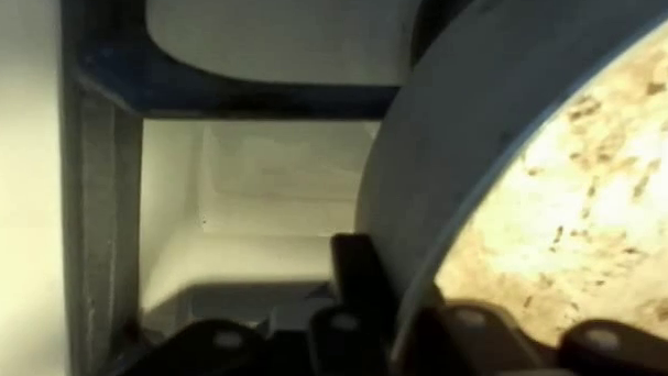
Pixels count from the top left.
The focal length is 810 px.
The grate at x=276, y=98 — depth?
0.18 m
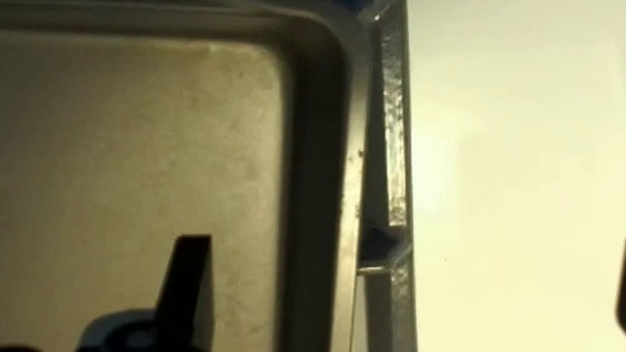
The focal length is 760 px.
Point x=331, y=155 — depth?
0.23 m
